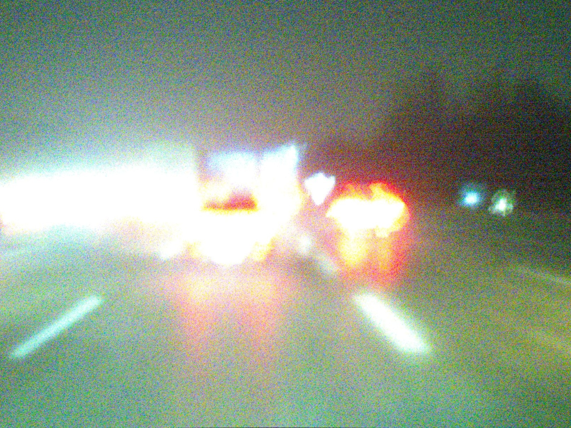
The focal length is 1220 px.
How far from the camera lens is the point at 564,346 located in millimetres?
12397

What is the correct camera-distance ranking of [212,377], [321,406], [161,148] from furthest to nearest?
1. [161,148]
2. [212,377]
3. [321,406]

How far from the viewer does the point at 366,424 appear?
8000 millimetres

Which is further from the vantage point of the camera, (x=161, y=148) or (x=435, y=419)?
(x=161, y=148)

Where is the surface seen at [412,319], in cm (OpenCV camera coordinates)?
(150, 124, 1448)

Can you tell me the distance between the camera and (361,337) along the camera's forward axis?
40.9ft

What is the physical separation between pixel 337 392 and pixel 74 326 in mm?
5276

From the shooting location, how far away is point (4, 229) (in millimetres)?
28239

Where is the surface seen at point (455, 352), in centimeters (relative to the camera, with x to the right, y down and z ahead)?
(160, 130, 1156)

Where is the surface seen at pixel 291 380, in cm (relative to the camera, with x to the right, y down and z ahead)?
(5, 135, 997)

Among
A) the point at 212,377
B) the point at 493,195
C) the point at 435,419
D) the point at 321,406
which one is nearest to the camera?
the point at 435,419

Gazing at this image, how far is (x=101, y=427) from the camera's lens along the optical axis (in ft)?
26.0

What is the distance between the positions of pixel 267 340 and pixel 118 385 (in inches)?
135

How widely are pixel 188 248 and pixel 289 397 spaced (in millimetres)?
12651

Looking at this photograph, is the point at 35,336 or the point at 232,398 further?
the point at 35,336

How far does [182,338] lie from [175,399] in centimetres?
353

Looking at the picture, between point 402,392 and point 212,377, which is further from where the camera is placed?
point 212,377

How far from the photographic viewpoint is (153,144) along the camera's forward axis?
194ft

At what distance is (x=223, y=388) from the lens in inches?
367

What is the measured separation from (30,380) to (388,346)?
371 centimetres

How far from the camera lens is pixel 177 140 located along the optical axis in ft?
194

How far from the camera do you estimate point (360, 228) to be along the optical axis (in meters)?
40.9

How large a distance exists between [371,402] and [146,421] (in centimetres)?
173
